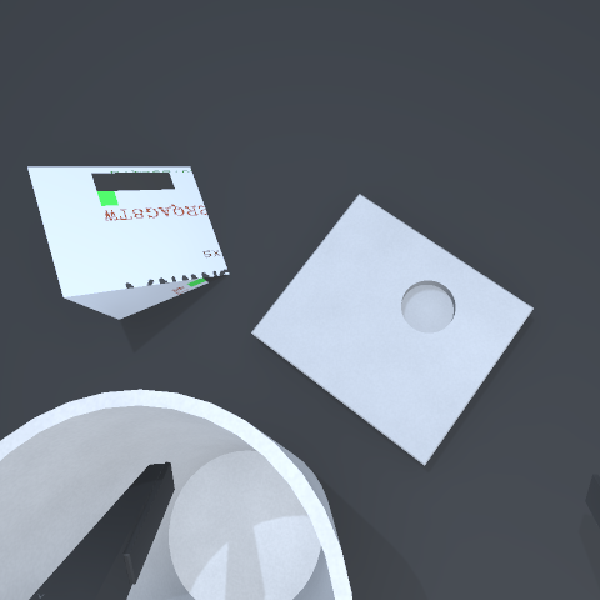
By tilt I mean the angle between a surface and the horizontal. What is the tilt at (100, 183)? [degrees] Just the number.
38
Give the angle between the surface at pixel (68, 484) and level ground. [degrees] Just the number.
82
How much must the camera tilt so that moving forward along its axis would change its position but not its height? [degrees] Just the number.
74
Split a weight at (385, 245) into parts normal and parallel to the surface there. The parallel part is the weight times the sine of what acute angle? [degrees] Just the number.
0
